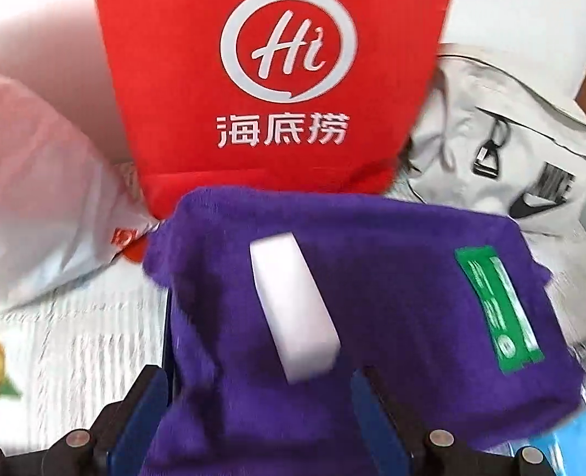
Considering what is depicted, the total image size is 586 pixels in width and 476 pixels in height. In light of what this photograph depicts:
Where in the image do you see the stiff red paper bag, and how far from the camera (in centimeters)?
[265, 57], 19.2 centimeters

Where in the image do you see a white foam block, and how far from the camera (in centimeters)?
(293, 310), 18.6 centimeters

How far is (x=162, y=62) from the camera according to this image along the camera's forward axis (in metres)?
0.178

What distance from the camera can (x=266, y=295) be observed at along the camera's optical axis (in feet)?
0.643

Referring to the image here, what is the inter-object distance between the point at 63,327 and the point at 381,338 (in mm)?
245

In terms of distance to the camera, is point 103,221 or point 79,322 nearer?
point 79,322

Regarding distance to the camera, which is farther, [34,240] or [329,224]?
[329,224]

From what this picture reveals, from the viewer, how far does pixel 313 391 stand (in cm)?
20.5

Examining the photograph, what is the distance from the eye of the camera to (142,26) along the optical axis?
15.5 centimetres

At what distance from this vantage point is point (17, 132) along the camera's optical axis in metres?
0.142

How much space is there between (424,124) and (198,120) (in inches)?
8.31

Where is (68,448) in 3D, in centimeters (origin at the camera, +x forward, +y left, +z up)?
(5.5, 5.2, -4.8)

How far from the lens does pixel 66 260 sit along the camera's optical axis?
20.6 centimetres

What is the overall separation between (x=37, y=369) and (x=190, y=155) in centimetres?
20.3

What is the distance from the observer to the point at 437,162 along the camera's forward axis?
0.316 meters

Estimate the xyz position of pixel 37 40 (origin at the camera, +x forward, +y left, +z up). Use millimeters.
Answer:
(206, 226, 199)

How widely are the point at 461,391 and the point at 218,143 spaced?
263mm

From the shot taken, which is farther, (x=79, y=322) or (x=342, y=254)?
(x=342, y=254)

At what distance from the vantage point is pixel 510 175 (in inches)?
11.46
